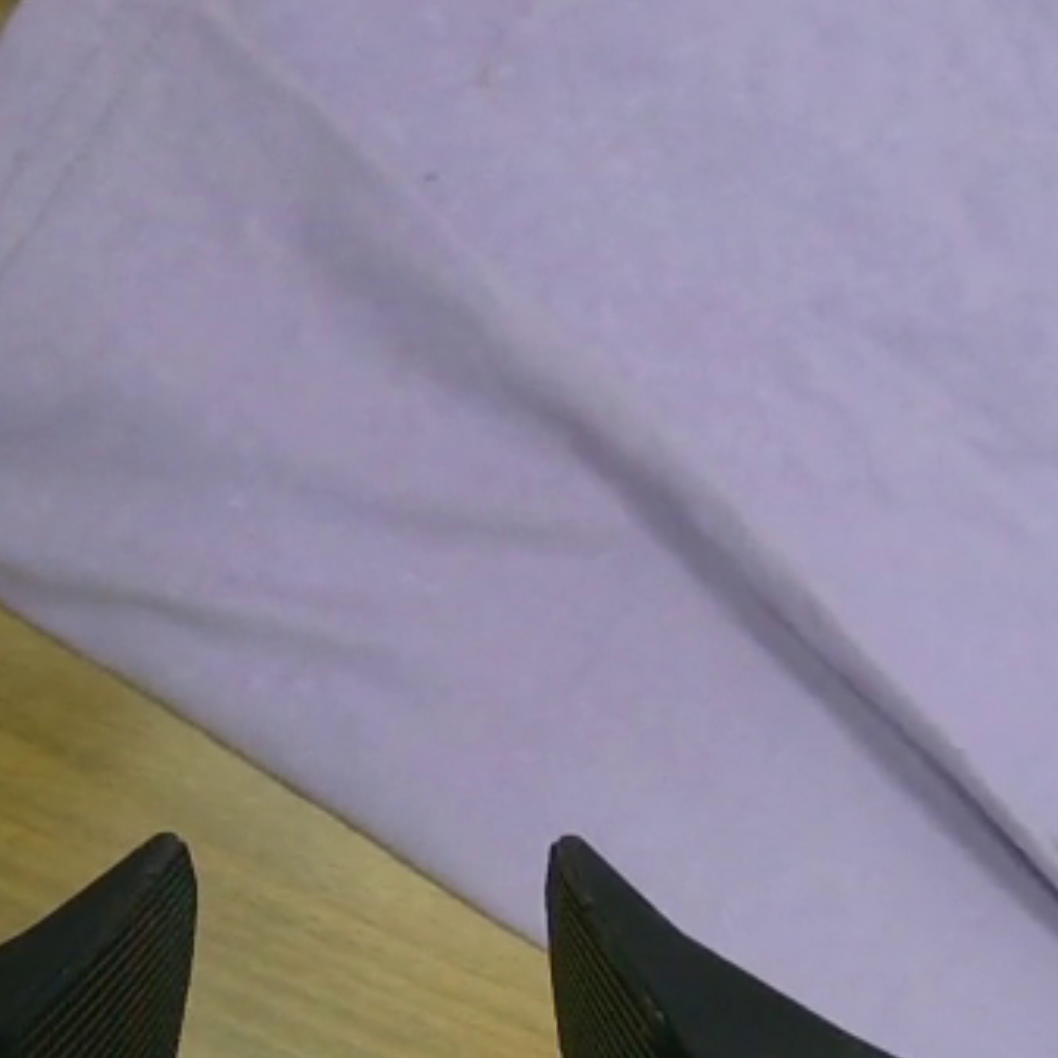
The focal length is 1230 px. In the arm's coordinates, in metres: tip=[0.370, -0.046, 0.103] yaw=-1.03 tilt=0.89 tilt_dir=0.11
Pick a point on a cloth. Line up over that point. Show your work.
Cloth: at (730, 414)
Going straight down, the gripper lands at: (169, 780)
Offset right in the picture ≈ 0.127 m
Offset up in the picture ≈ 0.073 m
Picture right, in the arm's axes = (cos(yaw), sin(yaw)) = (cos(-1.03), sin(-1.03)) = (0.515, -0.857)
Picture up, in the arm's axes = (-sin(yaw), cos(yaw)) = (0.857, 0.515)
Move = offset right × picture right + offset up × picture up = 0.127 × (0.515, -0.857) + 0.073 × (0.857, 0.515) = (0.128, -0.071) m
Goal = tip + move = (0.370, -0.046) + (0.128, -0.071) = (0.498, -0.117) m
Length of the move = √(0.128² + (-0.071)²) = 0.146 m
Lined up before moving (within 0.02 m)? 0.146 ≥ 0.02, so no
